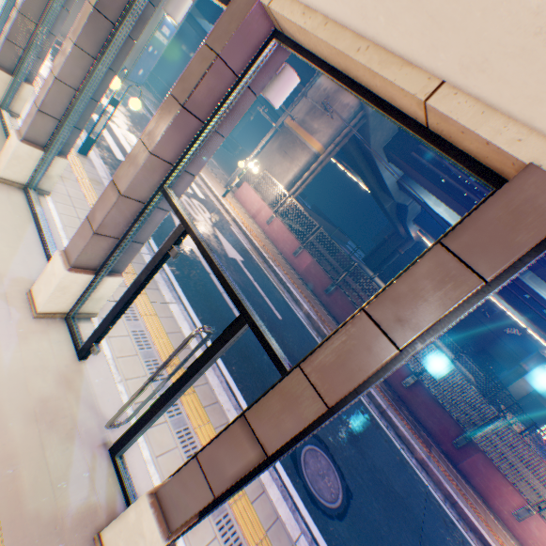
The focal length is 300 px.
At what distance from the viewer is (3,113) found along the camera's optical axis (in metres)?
6.40

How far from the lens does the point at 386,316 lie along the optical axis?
175cm

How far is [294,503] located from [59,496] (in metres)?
3.42

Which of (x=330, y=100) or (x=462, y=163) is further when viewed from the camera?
(x=330, y=100)

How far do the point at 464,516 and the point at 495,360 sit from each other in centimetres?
4611

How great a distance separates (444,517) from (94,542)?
8.73m

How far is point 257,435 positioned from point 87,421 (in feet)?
7.74

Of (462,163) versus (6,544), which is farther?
(6,544)

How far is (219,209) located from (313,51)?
1153cm

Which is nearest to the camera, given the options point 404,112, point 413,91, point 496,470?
point 413,91

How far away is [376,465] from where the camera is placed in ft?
23.9

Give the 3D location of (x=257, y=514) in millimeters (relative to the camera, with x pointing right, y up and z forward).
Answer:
(-194, -3118, 3971)

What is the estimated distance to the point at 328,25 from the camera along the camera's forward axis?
2.22 meters

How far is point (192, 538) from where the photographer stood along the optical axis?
3.25 m

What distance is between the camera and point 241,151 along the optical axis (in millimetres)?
30647

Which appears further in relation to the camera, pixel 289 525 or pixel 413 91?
pixel 289 525

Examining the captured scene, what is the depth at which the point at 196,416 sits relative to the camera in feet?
14.4

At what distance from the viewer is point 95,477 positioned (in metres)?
3.03

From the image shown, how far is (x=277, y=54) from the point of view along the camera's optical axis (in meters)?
3.04

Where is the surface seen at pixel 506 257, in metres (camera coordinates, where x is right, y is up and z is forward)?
(1.17, 0.08, 1.50)

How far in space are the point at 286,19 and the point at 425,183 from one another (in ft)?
57.6

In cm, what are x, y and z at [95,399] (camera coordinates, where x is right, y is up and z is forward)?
(-207, -148, 357)

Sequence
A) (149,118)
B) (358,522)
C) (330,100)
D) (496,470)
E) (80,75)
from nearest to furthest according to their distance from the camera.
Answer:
(80,75) < (358,522) < (496,470) < (330,100) < (149,118)
